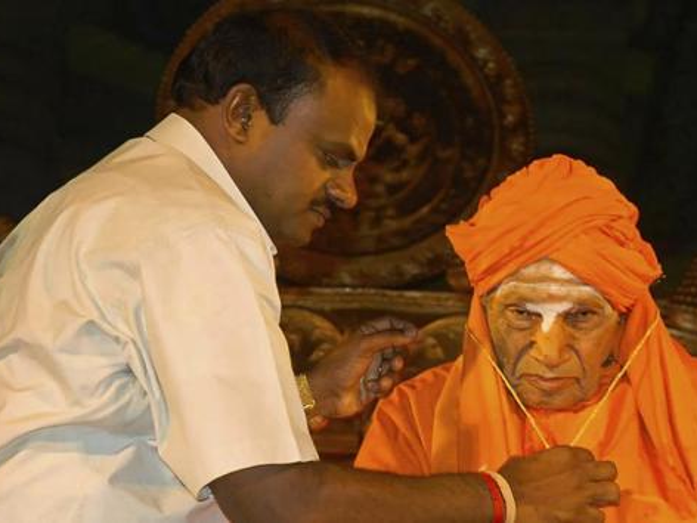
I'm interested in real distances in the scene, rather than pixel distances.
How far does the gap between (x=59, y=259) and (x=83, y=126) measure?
5.74m

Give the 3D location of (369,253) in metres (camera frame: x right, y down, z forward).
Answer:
(0.07, -0.03, 9.61)

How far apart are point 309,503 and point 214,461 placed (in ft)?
0.49

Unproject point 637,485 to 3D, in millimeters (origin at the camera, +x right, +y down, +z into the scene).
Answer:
(566, 439, 6113)

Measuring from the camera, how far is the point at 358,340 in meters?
5.39

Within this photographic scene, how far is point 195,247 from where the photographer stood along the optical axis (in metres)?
3.92

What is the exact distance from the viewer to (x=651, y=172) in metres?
9.79

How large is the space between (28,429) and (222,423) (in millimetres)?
320

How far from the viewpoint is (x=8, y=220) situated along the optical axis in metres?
8.43

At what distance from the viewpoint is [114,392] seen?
414cm

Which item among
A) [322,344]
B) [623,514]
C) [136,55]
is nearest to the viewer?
[623,514]

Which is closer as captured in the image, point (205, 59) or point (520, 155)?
point (205, 59)

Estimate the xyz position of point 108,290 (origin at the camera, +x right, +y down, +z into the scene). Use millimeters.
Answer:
(-311, 37, 4042)

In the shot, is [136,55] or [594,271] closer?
[594,271]

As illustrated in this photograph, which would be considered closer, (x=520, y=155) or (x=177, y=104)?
(x=177, y=104)

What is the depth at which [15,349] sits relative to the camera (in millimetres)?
4175

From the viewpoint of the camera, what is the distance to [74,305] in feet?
13.4

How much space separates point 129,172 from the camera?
4.21 m

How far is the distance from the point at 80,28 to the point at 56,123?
12.2 inches

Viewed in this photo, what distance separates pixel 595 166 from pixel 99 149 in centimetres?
156

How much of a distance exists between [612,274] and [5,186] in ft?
12.9

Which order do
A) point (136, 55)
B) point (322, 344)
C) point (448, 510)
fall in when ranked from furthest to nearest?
point (136, 55) > point (322, 344) > point (448, 510)

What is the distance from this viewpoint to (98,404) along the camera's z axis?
13.5ft
